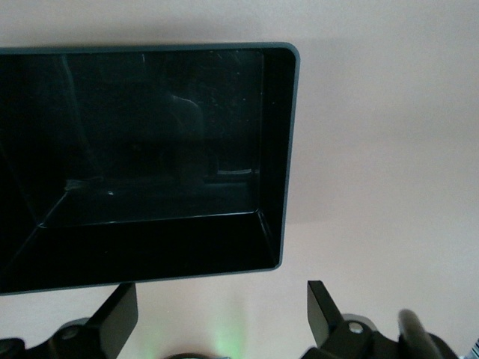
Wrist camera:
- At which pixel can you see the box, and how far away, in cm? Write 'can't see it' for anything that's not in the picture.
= <287, 149>, 26.3 cm
